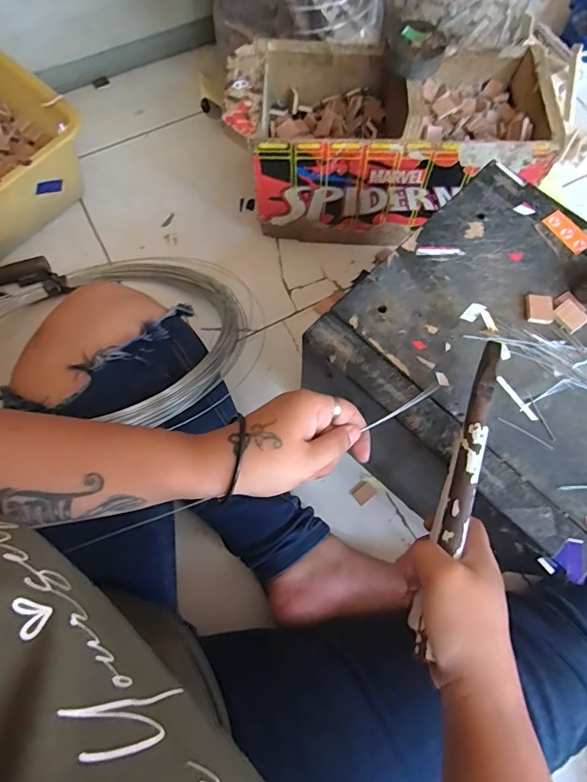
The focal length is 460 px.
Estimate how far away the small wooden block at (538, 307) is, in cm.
39.7
